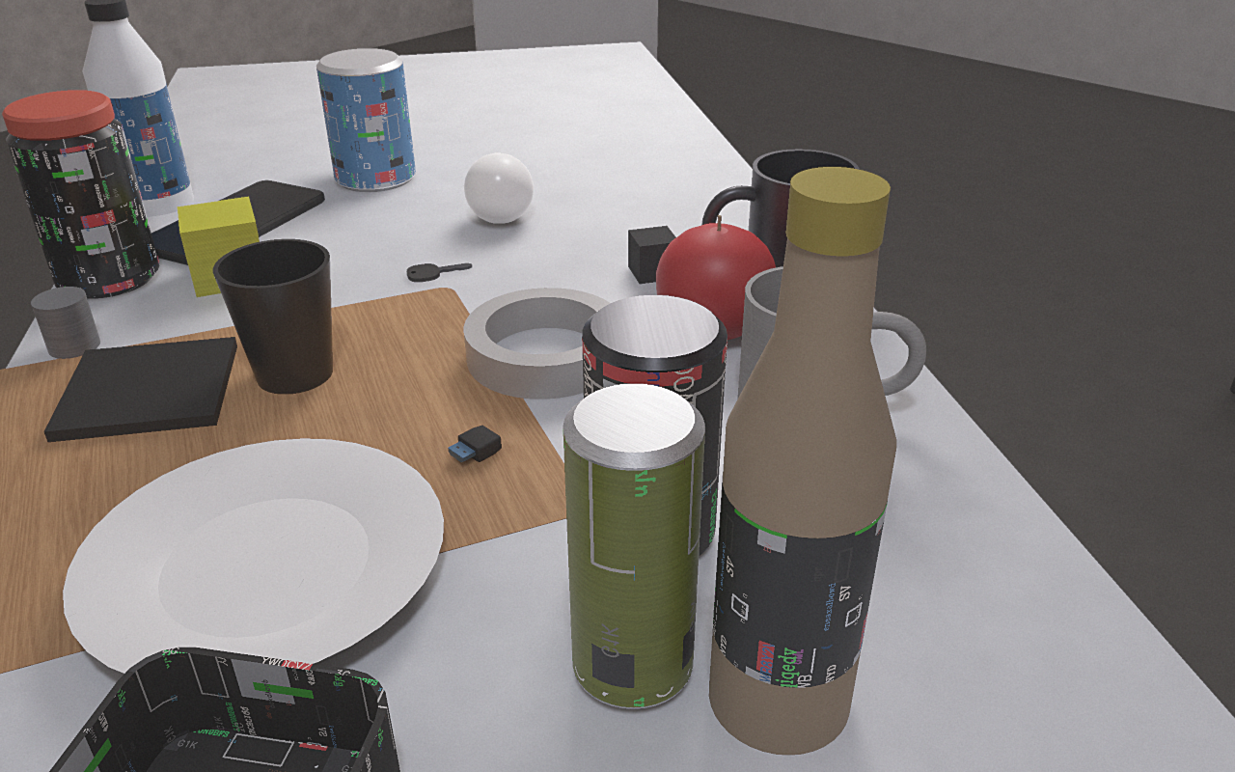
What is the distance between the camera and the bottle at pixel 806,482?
I'd estimate 34 centimetres.

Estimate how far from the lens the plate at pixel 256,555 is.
That's 51 centimetres.

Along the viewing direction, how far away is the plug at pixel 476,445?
57 centimetres, roughly.

